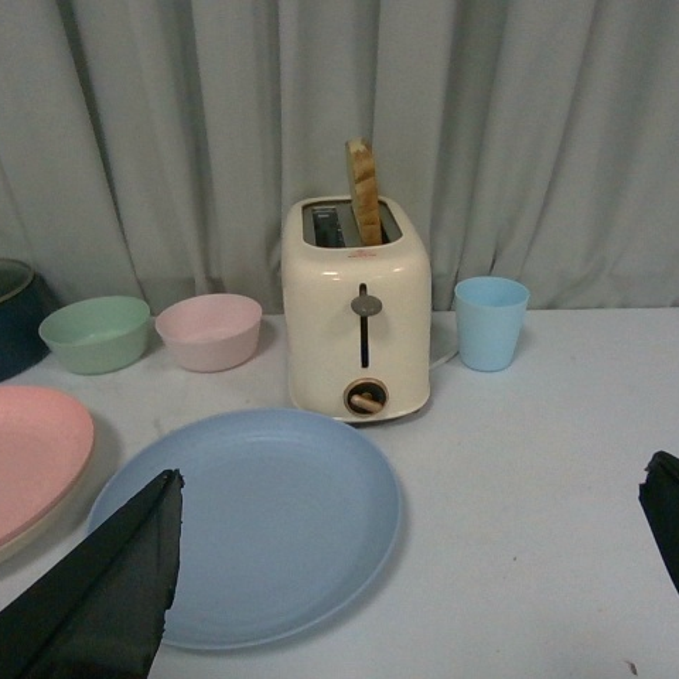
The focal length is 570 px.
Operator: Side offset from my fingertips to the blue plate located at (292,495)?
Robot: 0.051 m to the left
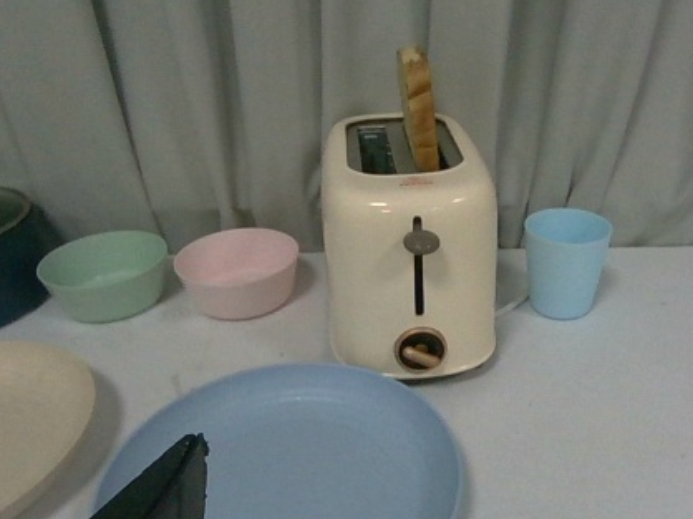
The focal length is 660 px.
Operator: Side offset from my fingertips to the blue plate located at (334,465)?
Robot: 0.051 m to the left
